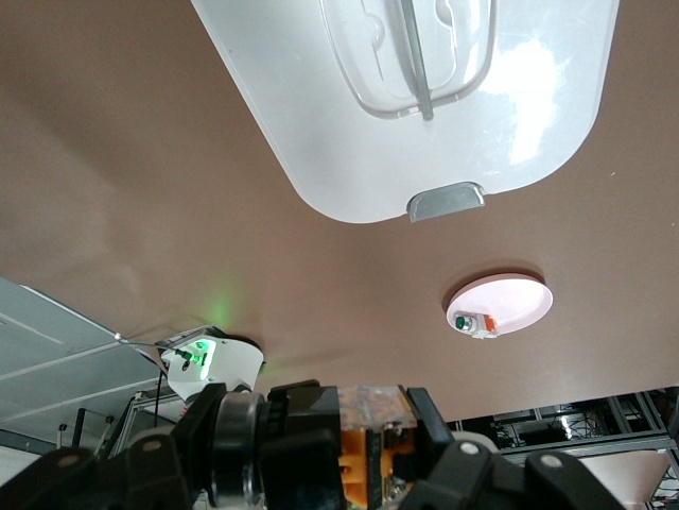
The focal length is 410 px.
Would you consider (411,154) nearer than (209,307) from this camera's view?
Yes

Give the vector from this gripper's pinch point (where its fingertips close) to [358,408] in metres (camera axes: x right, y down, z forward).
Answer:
(0.015, -0.013, -0.029)

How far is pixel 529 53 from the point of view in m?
0.256

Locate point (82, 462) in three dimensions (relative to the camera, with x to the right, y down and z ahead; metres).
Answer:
(-0.065, 0.051, 0.102)

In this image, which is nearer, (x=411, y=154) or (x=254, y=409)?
(x=254, y=409)

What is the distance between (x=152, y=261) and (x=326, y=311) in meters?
0.309

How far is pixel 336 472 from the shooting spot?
0.385 feet

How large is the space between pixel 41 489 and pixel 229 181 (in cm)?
46.5

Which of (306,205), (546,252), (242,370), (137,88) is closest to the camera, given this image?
(137,88)

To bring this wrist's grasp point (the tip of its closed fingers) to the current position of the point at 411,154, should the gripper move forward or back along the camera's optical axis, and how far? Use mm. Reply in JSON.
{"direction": "forward", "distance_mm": 147}

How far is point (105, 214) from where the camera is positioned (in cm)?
56.5

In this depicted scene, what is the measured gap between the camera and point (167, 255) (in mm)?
634

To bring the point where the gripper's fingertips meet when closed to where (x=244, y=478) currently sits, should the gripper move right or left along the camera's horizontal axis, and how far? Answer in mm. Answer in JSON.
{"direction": "left", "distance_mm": 19}

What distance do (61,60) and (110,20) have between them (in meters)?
0.074

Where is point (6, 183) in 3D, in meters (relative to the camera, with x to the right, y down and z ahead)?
(-0.430, -0.098, 0.522)

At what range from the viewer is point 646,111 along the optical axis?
0.456m

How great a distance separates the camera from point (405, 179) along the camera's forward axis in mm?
328

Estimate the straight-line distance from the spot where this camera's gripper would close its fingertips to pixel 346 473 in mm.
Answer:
41

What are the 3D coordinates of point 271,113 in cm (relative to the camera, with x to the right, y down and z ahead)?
(-5.0, -10.2, 28.6)

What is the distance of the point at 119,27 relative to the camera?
1.251 feet

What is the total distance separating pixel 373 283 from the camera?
69.8cm

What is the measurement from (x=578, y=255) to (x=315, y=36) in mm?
573

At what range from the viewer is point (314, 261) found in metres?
0.650

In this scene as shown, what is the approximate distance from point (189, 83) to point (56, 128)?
0.173m

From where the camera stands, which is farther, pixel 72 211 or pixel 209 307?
pixel 209 307

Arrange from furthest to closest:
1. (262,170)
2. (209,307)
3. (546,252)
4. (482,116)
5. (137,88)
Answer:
(209,307), (546,252), (262,170), (137,88), (482,116)

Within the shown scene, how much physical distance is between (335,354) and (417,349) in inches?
6.94
